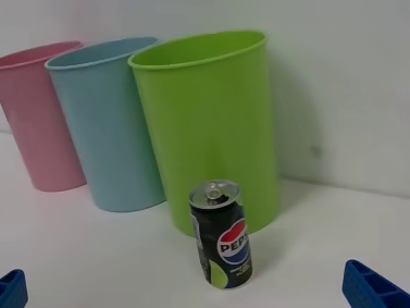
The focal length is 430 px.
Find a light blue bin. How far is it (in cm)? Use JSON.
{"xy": [113, 124], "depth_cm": 56.8}
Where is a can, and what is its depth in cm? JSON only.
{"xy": [222, 235], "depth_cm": 41.3}
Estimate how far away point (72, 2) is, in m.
0.730
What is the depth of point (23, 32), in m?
0.848
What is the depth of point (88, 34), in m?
0.739
